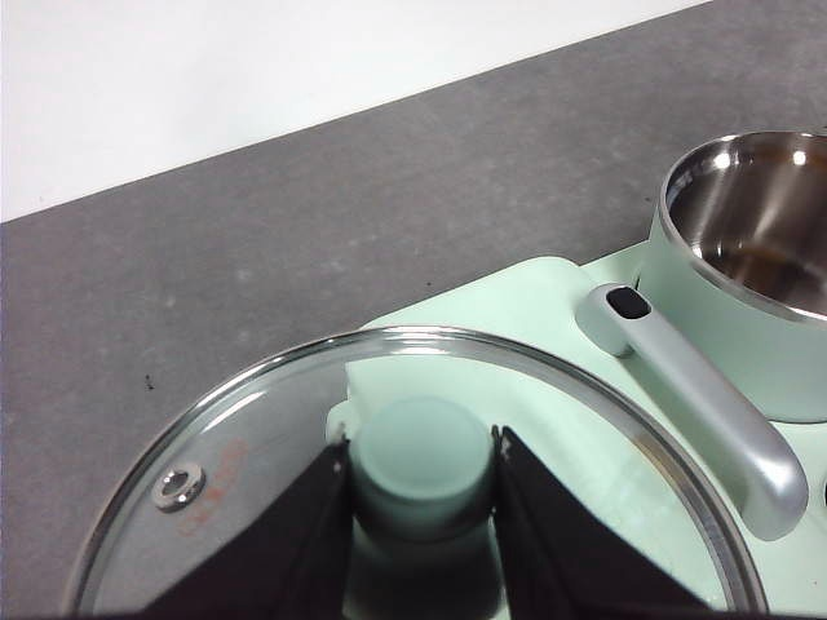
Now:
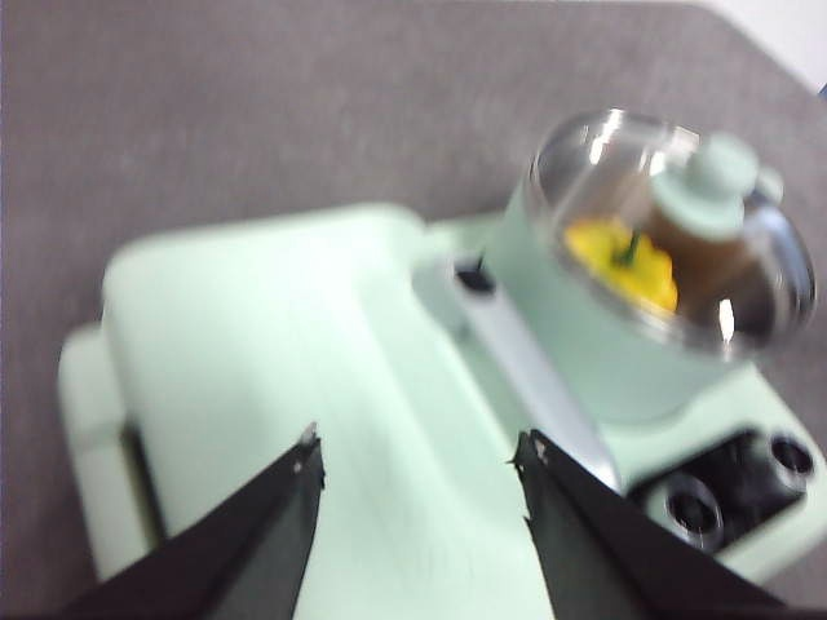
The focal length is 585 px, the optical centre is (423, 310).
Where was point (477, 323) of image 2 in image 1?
[635, 341]
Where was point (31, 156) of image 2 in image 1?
[273, 273]
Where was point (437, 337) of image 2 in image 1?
[605, 358]
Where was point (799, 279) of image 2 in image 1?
out of view
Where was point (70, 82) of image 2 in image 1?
[287, 211]
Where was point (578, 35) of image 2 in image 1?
[705, 43]
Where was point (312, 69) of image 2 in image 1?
[460, 150]
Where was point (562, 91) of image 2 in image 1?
[697, 102]
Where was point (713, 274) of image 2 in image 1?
out of view
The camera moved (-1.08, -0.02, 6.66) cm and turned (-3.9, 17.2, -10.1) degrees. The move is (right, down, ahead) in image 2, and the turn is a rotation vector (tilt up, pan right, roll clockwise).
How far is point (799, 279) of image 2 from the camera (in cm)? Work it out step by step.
Match in image 1: out of view, so can't triangulate
Depth: about 30.4 cm
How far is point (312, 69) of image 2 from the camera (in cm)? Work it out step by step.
Match in image 1: (460, 150)
Lens distortion: small
Corrected for the turn = (460, 150) rotated by (3.9, -17.2, 10.1) degrees = (314, 96)
Parallax in y = 96 - 69 = 27 px
Pixels from centre = 96 - 310 = -214 px
Depth = (focal length * move down - pixels from centre * move ahead) / parallax = (585 * (-0.02) - (-214) * 6.66) / 27 = (-11.7 - (-1425.24)) / 27 = 1413.54 / 27 = 52.4 cm
